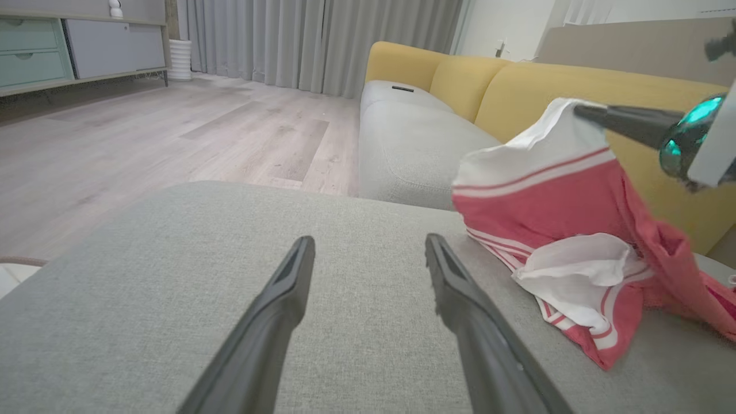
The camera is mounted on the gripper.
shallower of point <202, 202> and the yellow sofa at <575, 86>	point <202, 202>
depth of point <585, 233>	0.290 metres
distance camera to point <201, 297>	0.232 metres
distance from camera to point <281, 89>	3.210 metres
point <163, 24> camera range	2.175 metres
